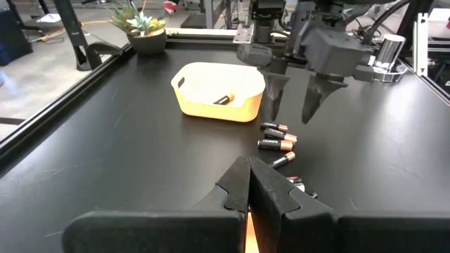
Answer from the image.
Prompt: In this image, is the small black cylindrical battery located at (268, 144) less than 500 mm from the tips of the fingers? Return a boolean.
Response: True

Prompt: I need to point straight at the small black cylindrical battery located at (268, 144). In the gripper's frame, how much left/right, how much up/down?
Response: 54 mm right and 90 mm down

